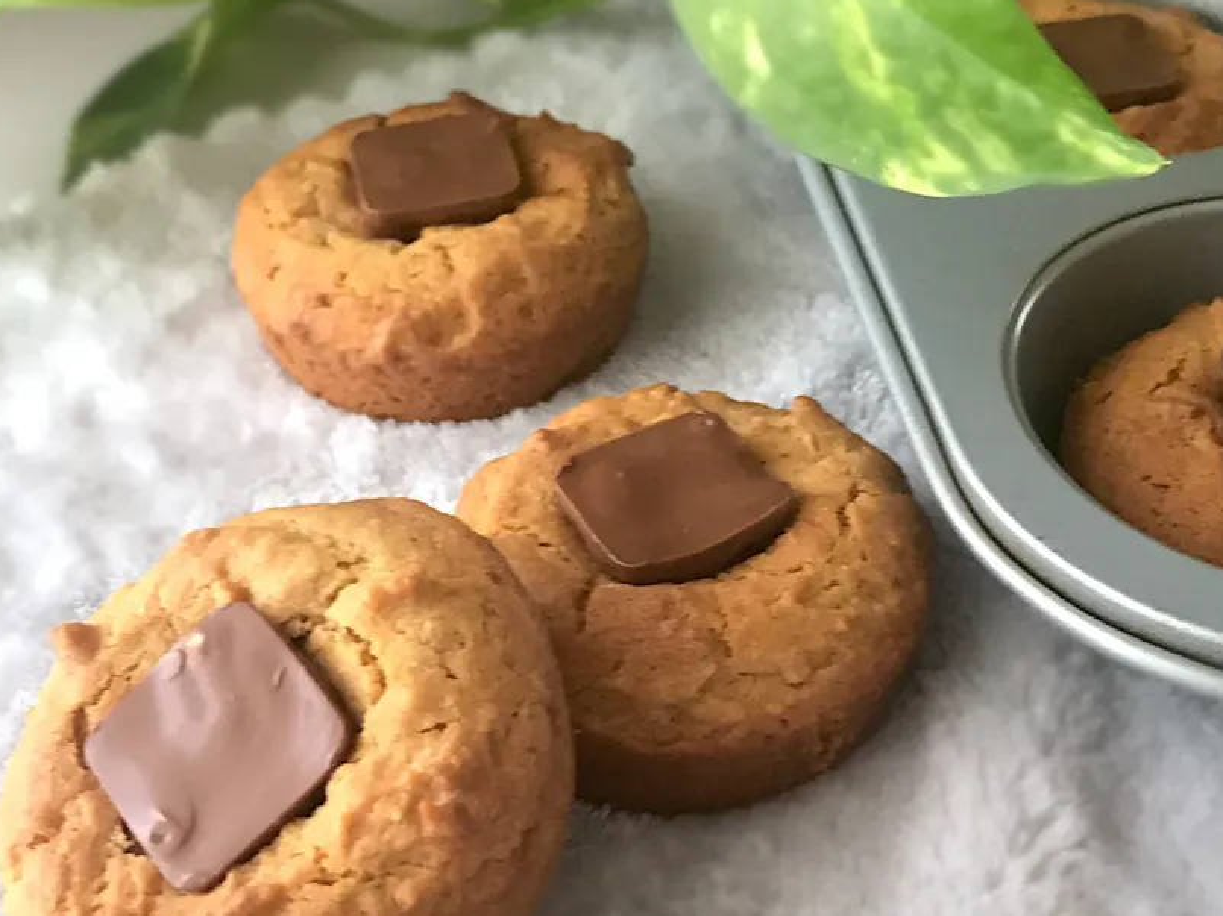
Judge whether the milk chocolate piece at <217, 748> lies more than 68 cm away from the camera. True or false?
false

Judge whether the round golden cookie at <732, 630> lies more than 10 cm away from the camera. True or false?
true

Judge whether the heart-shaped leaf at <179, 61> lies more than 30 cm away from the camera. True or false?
true

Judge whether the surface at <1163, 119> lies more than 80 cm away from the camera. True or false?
false

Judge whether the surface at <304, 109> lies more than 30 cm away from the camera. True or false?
true

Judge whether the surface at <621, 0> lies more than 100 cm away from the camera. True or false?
false

